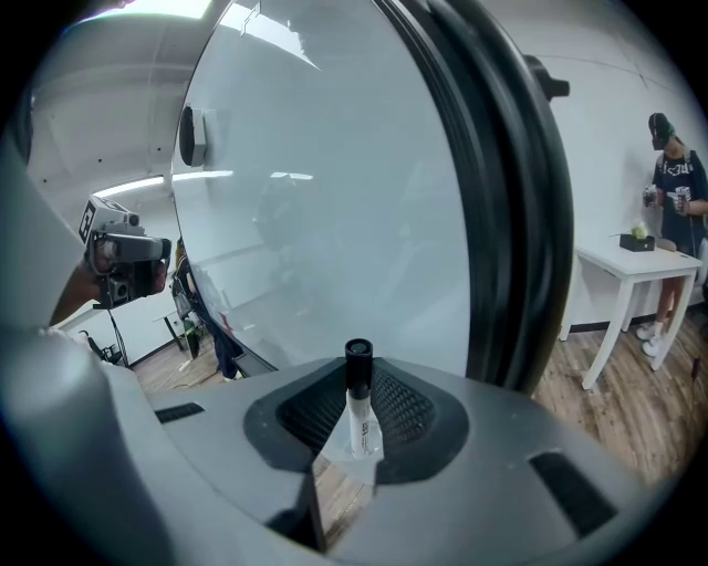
The marker near column 361, row 417 — depth (millimetres)? Format: JSON -> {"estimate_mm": 107}
Say the depth of the black cap near column 356, row 363. I need it in millimetres. Format: JSON -> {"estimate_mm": 97}
What's the distance to the whiteboard near column 333, row 222 from the camera position (millimetres)? Format: JSON -> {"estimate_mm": 100}
Give me the range from the camera to the spot at column 297, row 189. I need it in millimetres. Format: JSON -> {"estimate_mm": 106}
So how far away from us is the spot at column 295, row 285 in this picture (millimetres)? Format: JSON -> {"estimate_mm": 147}
